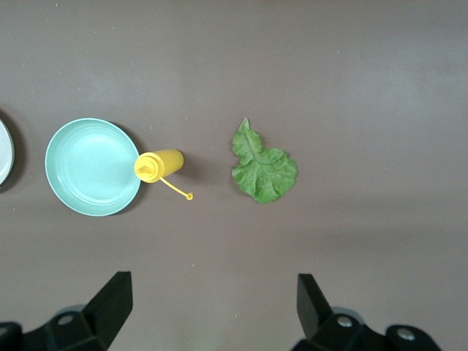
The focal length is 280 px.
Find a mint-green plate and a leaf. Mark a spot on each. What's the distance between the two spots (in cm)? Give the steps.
Mint-green plate: pixel (91, 156), depth ≈ 57.9 cm
Leaf: pixel (265, 175), depth ≈ 56.6 cm
Offset across the image ≈ 35.8 cm
Depth offset = 57.9 - 56.6 = 1.3 cm
Straight-line distance = √(offset across the image² + depth offset²) = √(35.8² + 1.3²) = 35.8 cm
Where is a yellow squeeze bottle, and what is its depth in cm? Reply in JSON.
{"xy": [153, 166], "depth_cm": 42.8}
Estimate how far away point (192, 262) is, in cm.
61.2
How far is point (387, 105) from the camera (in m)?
0.54
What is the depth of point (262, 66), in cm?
54.0
